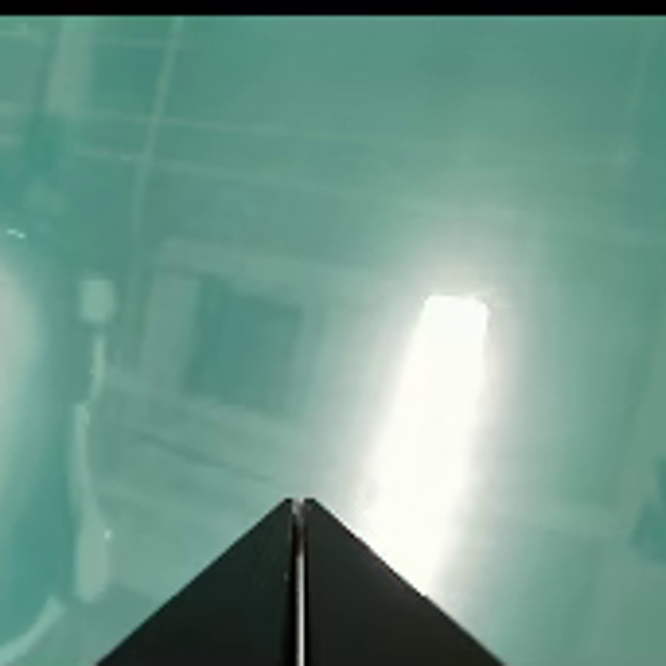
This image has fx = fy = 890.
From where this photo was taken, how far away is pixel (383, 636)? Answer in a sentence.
The camera's distance to pixel (383, 636) comes out to 4.4 in.
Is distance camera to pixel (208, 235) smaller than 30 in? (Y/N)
Y
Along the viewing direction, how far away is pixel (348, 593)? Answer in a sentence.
In this image, the depth of pixel (348, 593) is roughly 4.9 in.
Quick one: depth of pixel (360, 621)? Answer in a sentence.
The camera's distance to pixel (360, 621) comes out to 4.6 in.
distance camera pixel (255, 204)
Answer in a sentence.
Looking through the camera, pixel (255, 204) is about 16.5 in away.
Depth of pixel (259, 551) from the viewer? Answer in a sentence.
Looking through the camera, pixel (259, 551) is about 5.5 in away.
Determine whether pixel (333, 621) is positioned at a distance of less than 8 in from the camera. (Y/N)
Y
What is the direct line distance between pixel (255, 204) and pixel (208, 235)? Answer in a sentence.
The distance separating pixel (255, 204) and pixel (208, 235) is roughly 1.1 in.
